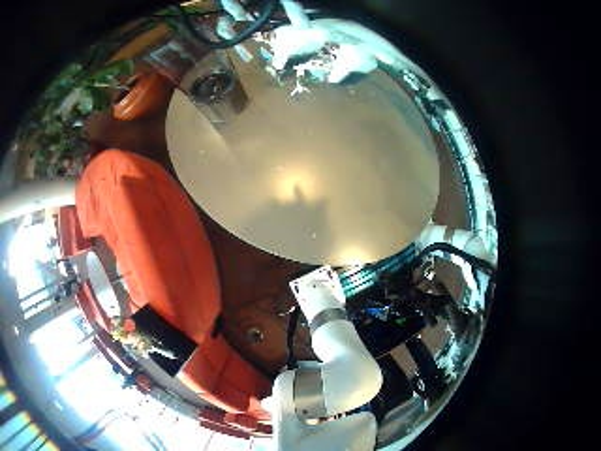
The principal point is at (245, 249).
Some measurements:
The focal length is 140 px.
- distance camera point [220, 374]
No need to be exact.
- 108 centimeters
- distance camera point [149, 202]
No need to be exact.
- 67 centimeters
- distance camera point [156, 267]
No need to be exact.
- 62 centimeters
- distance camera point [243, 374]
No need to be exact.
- 124 centimeters
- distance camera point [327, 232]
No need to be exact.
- 28 centimeters
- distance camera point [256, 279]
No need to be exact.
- 111 centimeters
